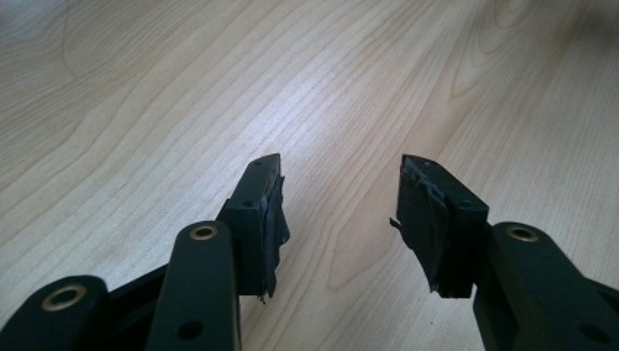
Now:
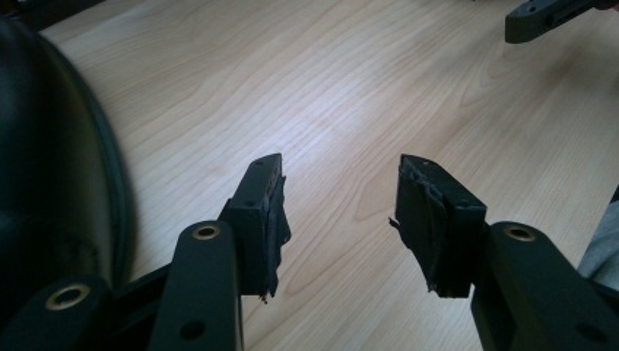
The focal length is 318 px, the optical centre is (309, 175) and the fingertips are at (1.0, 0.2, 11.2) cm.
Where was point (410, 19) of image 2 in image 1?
out of view
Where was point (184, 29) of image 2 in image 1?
[49, 42]
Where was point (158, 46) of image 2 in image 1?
[7, 71]
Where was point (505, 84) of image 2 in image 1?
[503, 59]
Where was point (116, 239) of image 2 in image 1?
out of view
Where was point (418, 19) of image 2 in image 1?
out of view
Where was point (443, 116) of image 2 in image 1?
[431, 115]
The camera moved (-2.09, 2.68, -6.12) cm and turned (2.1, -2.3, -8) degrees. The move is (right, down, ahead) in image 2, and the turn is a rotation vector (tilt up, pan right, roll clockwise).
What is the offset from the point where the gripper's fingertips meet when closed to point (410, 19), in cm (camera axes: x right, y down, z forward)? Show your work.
Same point in image 1: out of view, so can't triangulate
Depth by eye ≈ 26.5 cm
Right of the camera = (x - centre x) * depth / focal length = (410 - 309) * 26.5 / 318 = 8.4 cm
Down from the camera = (y - centre y) * depth / focal length = (19 - 175) * 26.5 / 318 = -13.0 cm
Offset = (right, down, depth) - fingertips = (8.4, -13.0, 26.5) - (1.0, 0.2, 11.2) = (7.4, -13.2, 15.3) cm
If I closed now, would that point be between the fingertips? no
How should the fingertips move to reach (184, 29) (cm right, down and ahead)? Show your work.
Same point in image 1: (49, 42)
Lens distortion: small
Corrected for the turn = (49, 42) rotated by (-2.1, 2.3, 8) degrees = (93, 27)
Disparity in x = 93 - 184 = -91 px
Pixels from centre = 93 - 309 = -216 px
Depth = (focal length * move right - pixels from centre * move ahead) / disparity = (318 * (-2.09) - (-216) * (-6.12)) / (-91) = (-664.62 - 1321.92) / (-91) = -1986.54 / (-91) = 21.8 cm
Right of the camera ≈ -8.7 cm
Down from the camera ≈ -10.1 cm
Offset = (right, down, depth) - fingertips = (-8.7, -10.1, 21.8) - (1.0, 0.2, 11.2) = (-9.7, -10.3, 10.6) cm
If I closed now, would that point be between the fingertips? no
